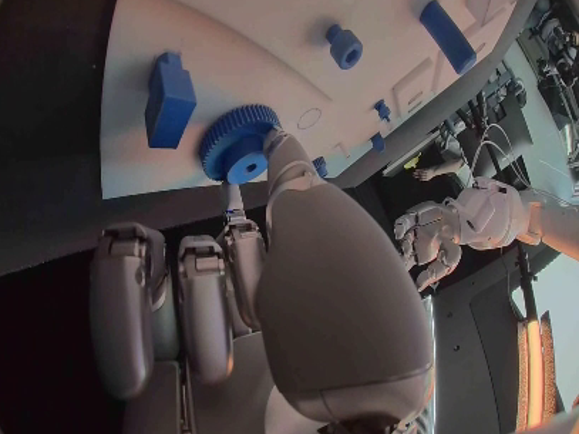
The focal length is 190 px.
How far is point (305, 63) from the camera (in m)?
0.09
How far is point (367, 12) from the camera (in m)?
0.07
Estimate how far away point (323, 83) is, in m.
0.11
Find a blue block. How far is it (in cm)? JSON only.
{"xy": [168, 97], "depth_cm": 5.0}
